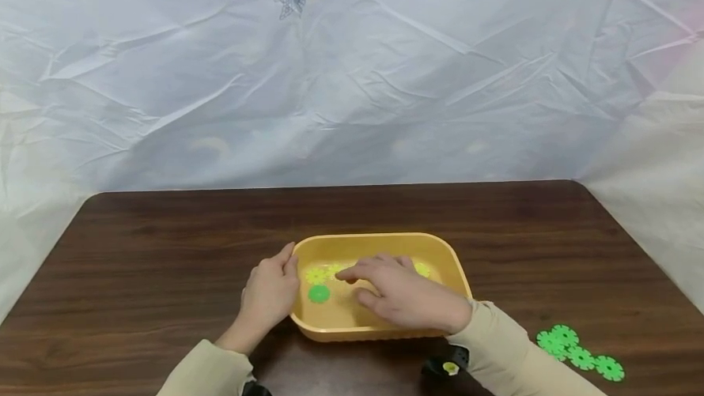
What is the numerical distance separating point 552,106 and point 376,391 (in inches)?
21.66

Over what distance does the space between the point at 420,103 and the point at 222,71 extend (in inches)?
11.74

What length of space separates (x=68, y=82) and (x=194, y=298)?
38.7 centimetres

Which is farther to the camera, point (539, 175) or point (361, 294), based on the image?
point (539, 175)

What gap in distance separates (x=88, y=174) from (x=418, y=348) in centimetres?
64.8

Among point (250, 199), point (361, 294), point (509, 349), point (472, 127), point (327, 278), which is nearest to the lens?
point (509, 349)

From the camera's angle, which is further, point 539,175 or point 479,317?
point 539,175

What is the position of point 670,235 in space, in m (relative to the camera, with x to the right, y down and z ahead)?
(0.501, 0.065, 0.600)

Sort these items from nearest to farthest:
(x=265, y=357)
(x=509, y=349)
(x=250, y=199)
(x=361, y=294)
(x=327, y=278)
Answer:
(x=509, y=349)
(x=361, y=294)
(x=265, y=357)
(x=327, y=278)
(x=250, y=199)

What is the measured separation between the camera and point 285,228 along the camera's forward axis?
0.645m

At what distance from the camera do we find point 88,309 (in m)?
0.515

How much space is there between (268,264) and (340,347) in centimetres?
15.8

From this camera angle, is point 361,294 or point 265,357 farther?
point 265,357

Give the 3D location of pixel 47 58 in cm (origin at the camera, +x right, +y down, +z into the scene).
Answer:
(-40.4, -20.4, 46.1)

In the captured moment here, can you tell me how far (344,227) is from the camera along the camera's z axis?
64.4 centimetres

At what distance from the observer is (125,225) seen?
2.109 ft

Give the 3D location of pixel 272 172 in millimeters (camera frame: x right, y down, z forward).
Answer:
(-150, -53, 683)

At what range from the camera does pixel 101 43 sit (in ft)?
1.466

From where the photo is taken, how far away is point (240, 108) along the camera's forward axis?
554 mm

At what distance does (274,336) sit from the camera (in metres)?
0.506

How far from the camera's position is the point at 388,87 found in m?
0.533

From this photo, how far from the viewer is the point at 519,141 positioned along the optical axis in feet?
2.241

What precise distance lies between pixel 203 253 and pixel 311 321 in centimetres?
22.1
